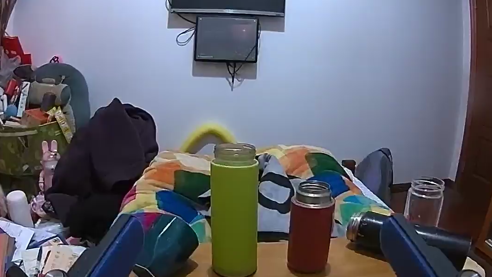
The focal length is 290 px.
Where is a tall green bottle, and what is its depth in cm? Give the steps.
Location: (233, 165)
Edge pixels: (210, 210), (256, 210)
Size in pixels = 256 − 210 = 46 px
True size ≈ 5.9 cm
Depth = focal length × true size / size in pixels = 290 × 5.9 / 46 = 37.2 cm
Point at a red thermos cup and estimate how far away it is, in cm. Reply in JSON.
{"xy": [313, 203], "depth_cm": 36.4}
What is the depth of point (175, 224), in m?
0.356
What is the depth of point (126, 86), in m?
1.729
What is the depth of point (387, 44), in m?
1.933
